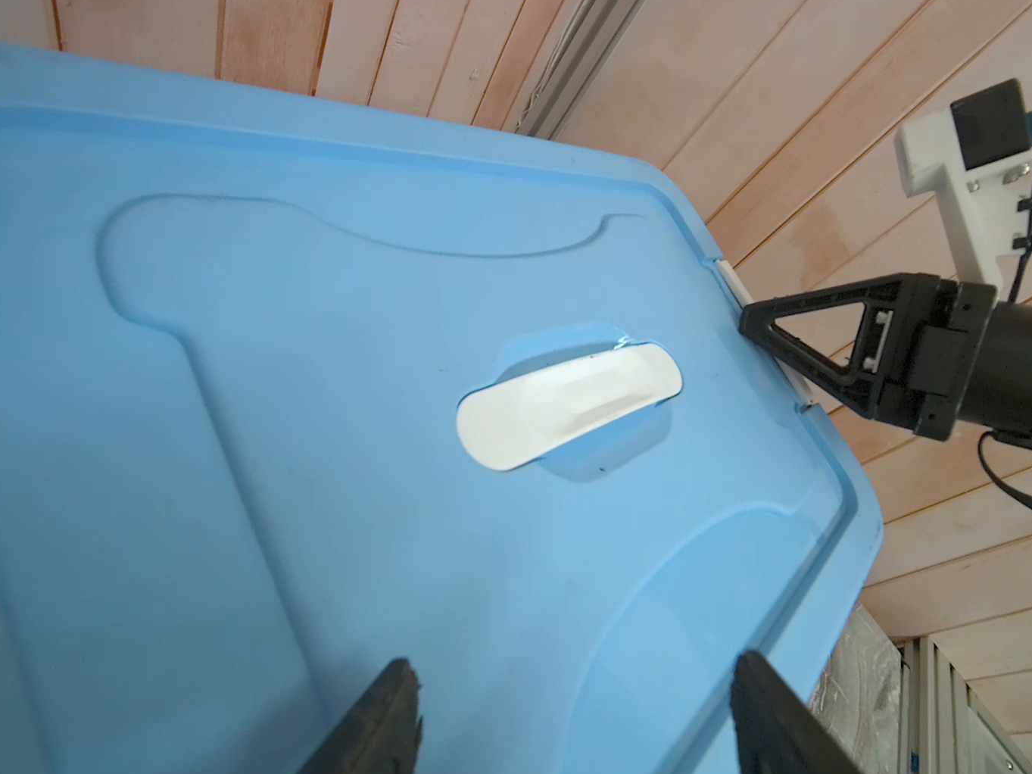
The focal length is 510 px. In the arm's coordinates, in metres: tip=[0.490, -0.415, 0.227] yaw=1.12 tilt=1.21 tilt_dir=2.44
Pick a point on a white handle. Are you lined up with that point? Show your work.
White handle: at (531, 413)
Going straight down, the gripper lands at: (493, 713)
Offset right in the picture: about 0.003 m
Offset up in the picture: about 0.076 m
Picture right, in the arm's axes = (cos(yaw), sin(yaw)) = (cos(1.12), sin(1.12)) = (0.436, 0.900)
Picture up, in the arm's axes = (-sin(yaw), cos(yaw)) = (-0.900, 0.436)
Move = offset right * picture right + offset up * picture up = 0.003 * (0.436, 0.900) + 0.076 * (-0.900, 0.436) = (-0.067, 0.036) m
Target = tip + move = (0.490, -0.415) + (-0.067, 0.036) = (0.423, -0.379) m
Length of the move = sqrt((-0.067)^2 + 0.036^2) = 0.076 m
Lined up (within 0.02 m)? 0.076 >= 0.02, so no
